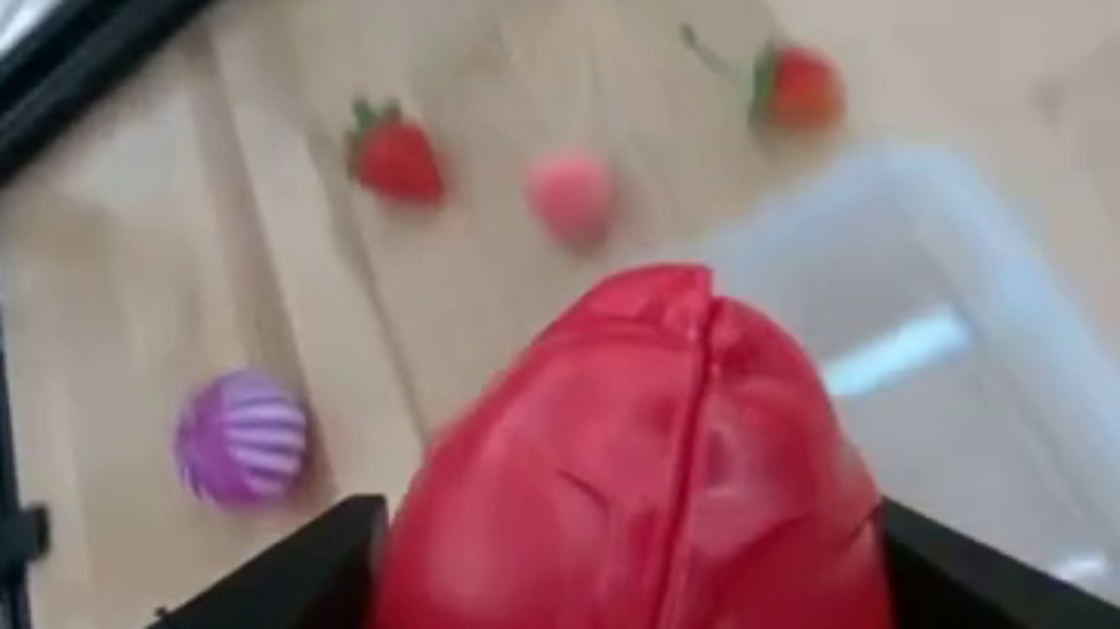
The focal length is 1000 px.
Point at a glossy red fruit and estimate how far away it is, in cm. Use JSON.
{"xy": [634, 596], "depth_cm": 7.0}
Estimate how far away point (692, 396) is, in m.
0.07
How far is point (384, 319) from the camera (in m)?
0.41
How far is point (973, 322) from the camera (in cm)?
29.3
